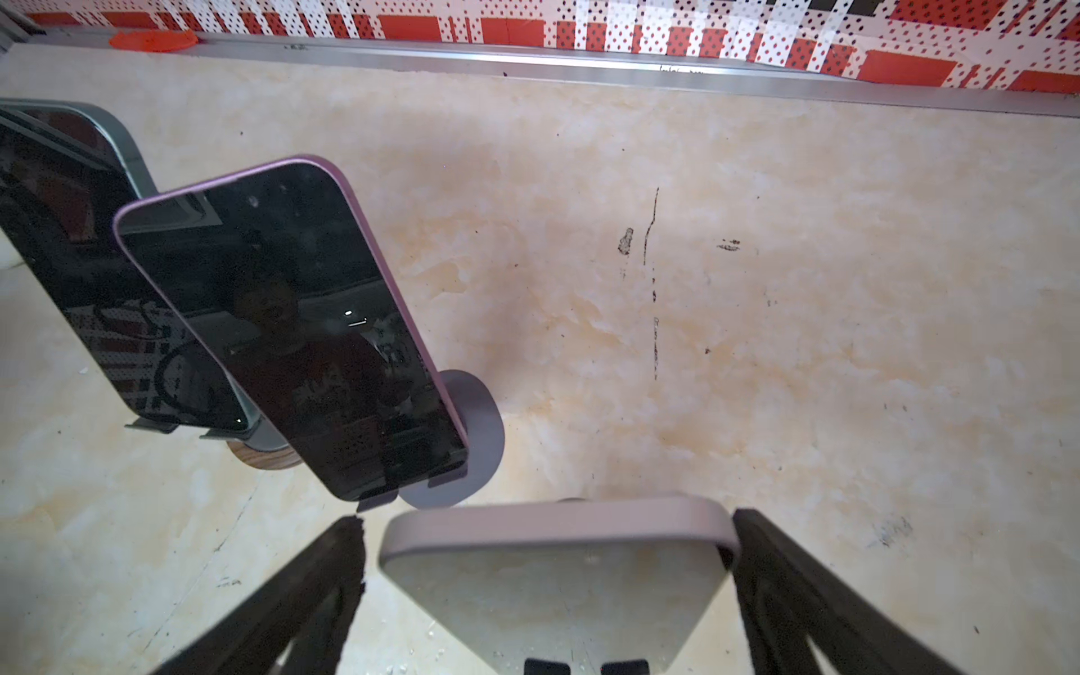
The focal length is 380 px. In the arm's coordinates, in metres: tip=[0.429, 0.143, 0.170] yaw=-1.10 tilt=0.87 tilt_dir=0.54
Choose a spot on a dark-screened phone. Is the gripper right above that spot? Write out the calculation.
Dark-screened phone: pixel (293, 327)
Spot straight below the gripper: (546, 547)
Gap right in the image ≈ -0.097 m
Gap up in the image ≈ 0.066 m
Image right, in the arm's axes = (cos(yaw), sin(yaw)) = (cos(-1.10), sin(-1.10)) = (0.454, -0.891)
Image up, in the arm's axes = (-sin(yaw), cos(yaw)) = (0.891, 0.454)
Move = gap right × image right + gap up × image up = -0.097 × (0.454, -0.891) + 0.066 × (0.891, 0.454) = (0.015, 0.116) m
Target = tip + move = (0.429, 0.143) + (0.015, 0.116) = (0.444, 0.259) m
Distance to move = √(0.015² + 0.116²) = 0.117 m
Lined up (within 0.02 m)? 0.117 ≥ 0.02, so no
